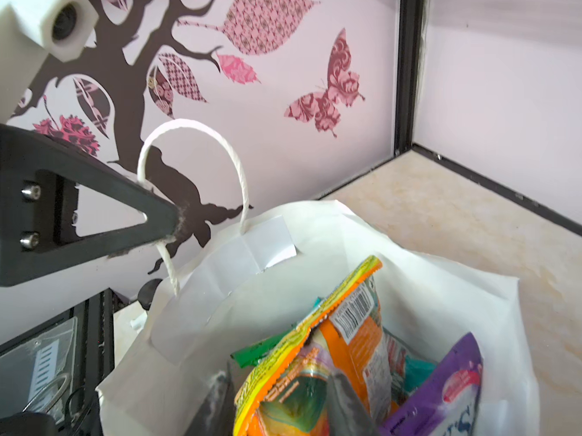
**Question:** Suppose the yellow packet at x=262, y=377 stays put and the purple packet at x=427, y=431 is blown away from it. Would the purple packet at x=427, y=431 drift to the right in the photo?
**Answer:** yes

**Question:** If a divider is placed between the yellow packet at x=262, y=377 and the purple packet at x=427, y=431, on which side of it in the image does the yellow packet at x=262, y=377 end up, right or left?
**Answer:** left

